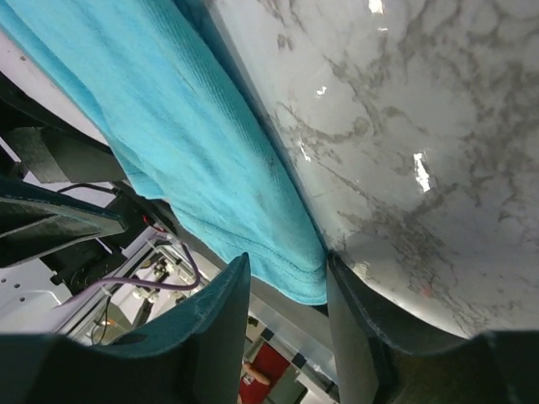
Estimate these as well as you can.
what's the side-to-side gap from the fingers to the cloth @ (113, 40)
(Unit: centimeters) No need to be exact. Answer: 5cm left
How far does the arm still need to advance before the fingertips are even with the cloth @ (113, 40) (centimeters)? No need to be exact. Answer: about 3cm
